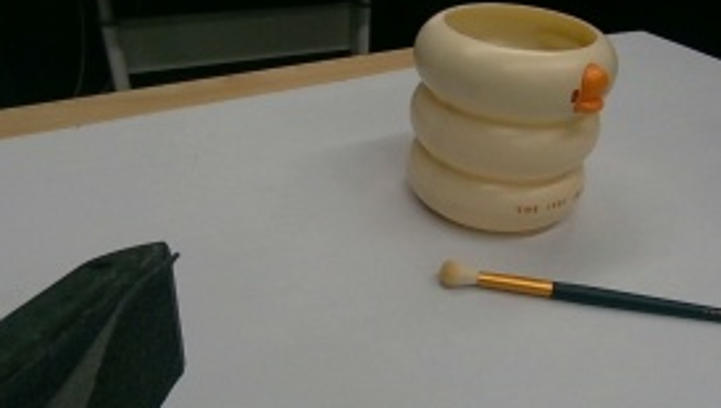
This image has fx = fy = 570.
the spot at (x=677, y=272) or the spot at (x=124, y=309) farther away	The spot at (x=677, y=272)
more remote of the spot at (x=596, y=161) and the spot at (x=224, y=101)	The spot at (x=224, y=101)
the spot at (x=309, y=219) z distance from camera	12 inches
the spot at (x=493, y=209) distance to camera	11 inches
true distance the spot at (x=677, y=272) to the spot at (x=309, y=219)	8 inches
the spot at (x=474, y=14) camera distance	13 inches
